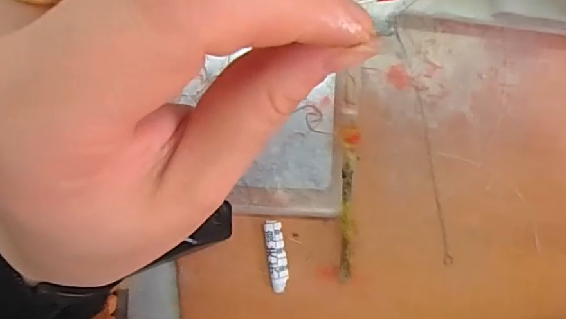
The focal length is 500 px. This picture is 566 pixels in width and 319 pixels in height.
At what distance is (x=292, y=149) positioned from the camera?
251 millimetres

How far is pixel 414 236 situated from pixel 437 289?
0.030 meters

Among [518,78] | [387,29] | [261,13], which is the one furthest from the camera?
[518,78]

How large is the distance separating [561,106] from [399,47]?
0.280 ft

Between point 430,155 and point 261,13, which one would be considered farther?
point 430,155

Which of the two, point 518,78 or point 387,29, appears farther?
point 518,78

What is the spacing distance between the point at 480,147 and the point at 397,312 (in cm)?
9.4

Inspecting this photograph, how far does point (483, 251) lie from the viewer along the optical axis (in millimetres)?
256

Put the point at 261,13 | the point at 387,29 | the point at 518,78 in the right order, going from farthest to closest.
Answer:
the point at 518,78 > the point at 387,29 > the point at 261,13

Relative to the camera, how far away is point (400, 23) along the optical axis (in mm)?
248

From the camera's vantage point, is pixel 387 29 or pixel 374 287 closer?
pixel 387 29

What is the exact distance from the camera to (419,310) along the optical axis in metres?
0.259

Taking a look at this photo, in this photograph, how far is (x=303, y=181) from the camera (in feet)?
0.833

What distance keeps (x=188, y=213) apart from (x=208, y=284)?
14.0 centimetres

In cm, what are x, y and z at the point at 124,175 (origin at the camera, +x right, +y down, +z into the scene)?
(-3.4, 0.3, 10.7)

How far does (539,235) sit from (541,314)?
1.57 inches

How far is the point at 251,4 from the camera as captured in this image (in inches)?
3.23

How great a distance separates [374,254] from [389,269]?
0.011 metres

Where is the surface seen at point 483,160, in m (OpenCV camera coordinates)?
(0.101, 0.000, 0.254)

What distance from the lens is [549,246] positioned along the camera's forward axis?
25.5 centimetres

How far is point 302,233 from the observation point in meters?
0.256

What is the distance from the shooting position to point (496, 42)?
9.79 inches

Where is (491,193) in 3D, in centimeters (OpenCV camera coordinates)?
(10.5, 1.7, 25.4)
